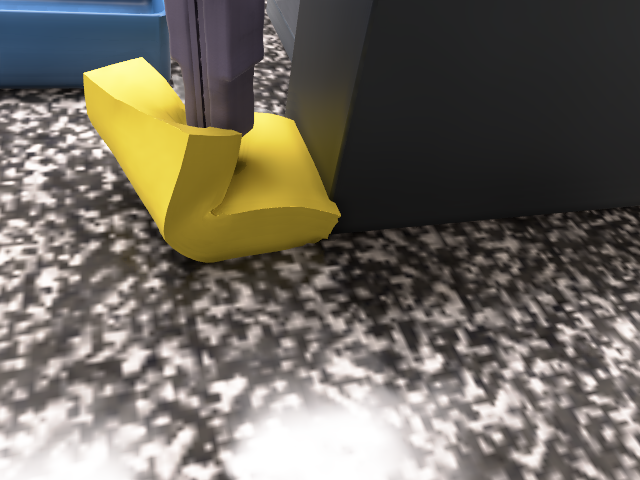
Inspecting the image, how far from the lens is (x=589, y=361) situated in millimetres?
259

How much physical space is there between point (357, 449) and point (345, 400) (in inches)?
0.81

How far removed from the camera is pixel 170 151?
230mm

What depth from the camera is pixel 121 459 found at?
19.4cm

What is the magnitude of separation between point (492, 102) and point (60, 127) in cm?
23.7

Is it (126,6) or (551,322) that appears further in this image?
(126,6)

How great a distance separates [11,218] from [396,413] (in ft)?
0.65

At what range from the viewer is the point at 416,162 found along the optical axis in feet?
0.89

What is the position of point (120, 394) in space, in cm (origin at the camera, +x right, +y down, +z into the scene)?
(-7.6, 5.9, 21.1)

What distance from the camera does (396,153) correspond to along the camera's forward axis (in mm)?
263

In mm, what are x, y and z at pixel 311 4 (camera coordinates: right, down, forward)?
(-4, -115, 272)

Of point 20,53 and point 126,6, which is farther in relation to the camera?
point 126,6

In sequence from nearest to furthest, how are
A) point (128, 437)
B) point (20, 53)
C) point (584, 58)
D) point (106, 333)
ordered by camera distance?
point (128, 437) → point (106, 333) → point (584, 58) → point (20, 53)

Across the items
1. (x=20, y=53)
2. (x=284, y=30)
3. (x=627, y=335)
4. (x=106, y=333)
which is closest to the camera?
(x=106, y=333)

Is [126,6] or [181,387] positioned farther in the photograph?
[126,6]

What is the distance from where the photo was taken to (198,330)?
0.24m

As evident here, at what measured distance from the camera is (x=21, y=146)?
303mm

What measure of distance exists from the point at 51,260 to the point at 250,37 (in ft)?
0.43

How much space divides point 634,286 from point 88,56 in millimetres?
339

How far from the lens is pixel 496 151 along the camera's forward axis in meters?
0.28

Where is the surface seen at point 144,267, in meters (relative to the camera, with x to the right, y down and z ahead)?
(-0.081, 0.013, 0.257)

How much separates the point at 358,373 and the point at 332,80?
0.429 feet

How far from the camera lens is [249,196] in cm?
25.7
